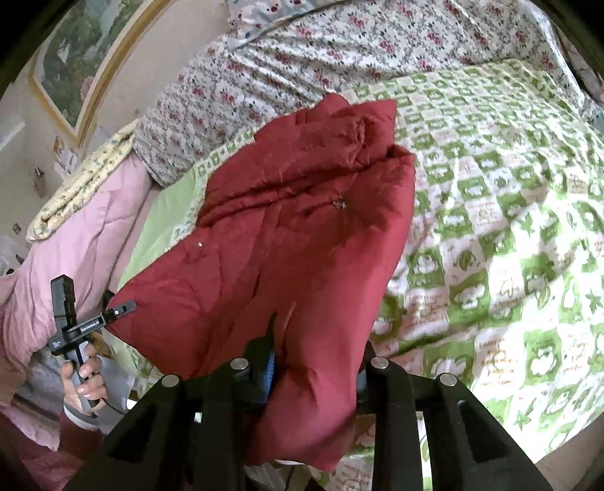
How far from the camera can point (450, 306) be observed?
0.157 metres

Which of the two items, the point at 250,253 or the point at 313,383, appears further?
the point at 250,253

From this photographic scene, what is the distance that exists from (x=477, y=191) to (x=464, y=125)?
174mm

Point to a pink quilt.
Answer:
(76, 246)

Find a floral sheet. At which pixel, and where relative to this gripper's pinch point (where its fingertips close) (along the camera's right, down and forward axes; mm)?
(302, 64), offset (-11, -570, 345)

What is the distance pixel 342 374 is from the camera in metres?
0.077

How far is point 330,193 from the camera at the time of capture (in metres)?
0.317

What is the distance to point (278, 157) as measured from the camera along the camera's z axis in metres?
0.382

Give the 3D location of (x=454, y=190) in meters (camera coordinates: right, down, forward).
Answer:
(0.180, -0.083, 0.232)

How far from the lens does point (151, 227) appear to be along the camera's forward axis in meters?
0.803

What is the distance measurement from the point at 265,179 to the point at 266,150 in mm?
80

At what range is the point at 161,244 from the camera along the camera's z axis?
0.677m

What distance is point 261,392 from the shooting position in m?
0.071

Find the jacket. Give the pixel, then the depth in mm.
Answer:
(298,234), 302 mm

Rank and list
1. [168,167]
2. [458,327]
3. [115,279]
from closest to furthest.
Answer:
[458,327] → [115,279] → [168,167]

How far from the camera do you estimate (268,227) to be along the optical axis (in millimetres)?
359

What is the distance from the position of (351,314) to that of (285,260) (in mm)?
188

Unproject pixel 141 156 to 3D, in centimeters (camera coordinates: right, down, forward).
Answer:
(-71.3, -44.2, 74.8)

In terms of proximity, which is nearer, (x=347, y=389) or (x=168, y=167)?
(x=347, y=389)

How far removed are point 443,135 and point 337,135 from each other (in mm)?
180
